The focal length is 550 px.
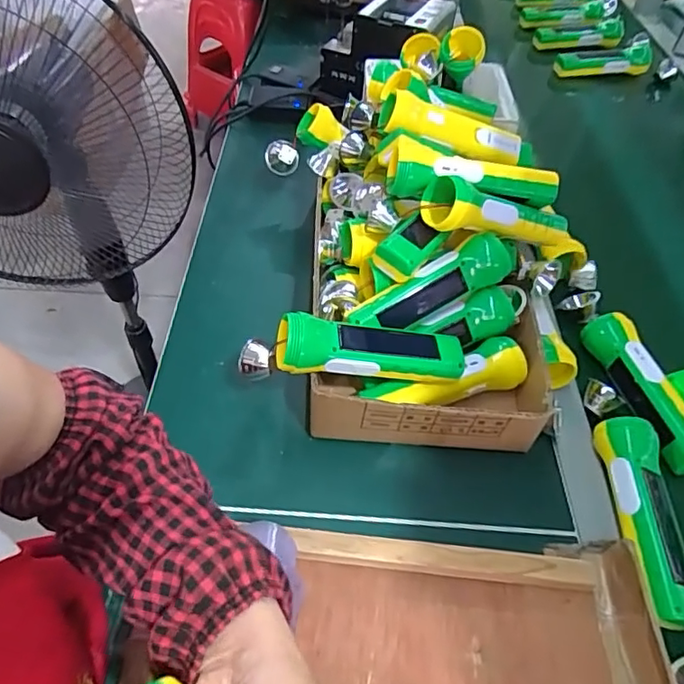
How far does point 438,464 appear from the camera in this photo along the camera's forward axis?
53.9cm

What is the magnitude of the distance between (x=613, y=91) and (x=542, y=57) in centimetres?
15.6

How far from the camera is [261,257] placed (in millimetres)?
705

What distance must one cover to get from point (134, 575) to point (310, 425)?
0.230 m

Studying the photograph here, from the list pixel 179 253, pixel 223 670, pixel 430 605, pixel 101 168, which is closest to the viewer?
pixel 223 670

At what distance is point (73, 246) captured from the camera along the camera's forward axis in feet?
2.470

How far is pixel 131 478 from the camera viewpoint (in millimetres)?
337

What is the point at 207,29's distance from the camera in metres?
1.996

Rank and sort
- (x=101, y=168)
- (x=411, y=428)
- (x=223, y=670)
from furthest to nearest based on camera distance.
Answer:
(x=101, y=168) > (x=411, y=428) > (x=223, y=670)

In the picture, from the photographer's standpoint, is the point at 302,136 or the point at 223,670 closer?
the point at 223,670

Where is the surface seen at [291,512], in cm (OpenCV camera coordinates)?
(-4.5, 14.9, 49.4)

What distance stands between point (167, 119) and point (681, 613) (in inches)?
27.29

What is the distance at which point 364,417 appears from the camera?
0.494 metres

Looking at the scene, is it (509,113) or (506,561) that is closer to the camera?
(506,561)

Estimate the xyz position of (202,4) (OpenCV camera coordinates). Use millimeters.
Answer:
(-527, -1277, 1952)

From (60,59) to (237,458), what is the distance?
0.497 metres

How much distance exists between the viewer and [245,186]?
0.800 m

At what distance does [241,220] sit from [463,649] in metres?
0.570

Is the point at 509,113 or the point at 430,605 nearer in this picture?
the point at 430,605

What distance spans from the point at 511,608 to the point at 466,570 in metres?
0.042

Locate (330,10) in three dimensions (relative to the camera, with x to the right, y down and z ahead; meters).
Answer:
(-0.022, -0.663, 1.049)

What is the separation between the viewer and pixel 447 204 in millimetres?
532

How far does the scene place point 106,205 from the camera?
2.365ft
